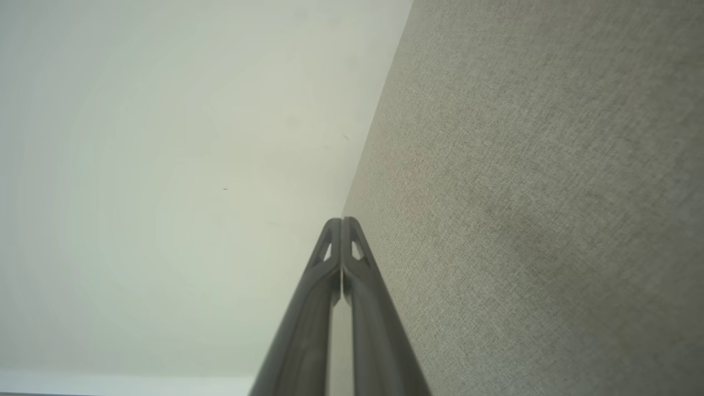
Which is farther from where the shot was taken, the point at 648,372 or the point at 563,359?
the point at 563,359

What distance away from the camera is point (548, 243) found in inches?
5.34

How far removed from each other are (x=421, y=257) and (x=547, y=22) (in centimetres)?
17.9

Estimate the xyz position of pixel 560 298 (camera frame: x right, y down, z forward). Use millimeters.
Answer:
(100, 39, 127)

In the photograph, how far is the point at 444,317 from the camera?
19.7 centimetres

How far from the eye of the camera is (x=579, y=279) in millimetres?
120

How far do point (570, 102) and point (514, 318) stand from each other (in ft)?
0.386

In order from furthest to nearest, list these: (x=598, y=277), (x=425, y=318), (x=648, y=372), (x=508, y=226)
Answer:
(x=425, y=318), (x=508, y=226), (x=598, y=277), (x=648, y=372)

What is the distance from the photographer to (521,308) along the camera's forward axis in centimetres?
14.3

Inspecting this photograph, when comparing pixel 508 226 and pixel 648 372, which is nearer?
pixel 648 372

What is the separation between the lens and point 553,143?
0.140 m

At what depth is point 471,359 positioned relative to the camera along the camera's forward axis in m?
0.169

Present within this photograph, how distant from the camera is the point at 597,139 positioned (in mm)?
120

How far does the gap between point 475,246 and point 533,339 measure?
63mm

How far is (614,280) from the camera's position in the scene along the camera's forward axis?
10.8cm

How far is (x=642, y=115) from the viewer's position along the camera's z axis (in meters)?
0.105

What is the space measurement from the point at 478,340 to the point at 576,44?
174 millimetres

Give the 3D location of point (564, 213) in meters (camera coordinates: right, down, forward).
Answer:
(0.104, -0.002, 0.130)

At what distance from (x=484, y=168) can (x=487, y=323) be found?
0.100m

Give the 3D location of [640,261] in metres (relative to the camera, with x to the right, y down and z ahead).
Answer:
(0.113, 0.017, 0.101)

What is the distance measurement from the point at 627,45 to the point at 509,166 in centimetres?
7.3

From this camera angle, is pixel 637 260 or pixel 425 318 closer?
pixel 637 260

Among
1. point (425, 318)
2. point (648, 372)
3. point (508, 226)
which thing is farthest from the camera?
point (425, 318)
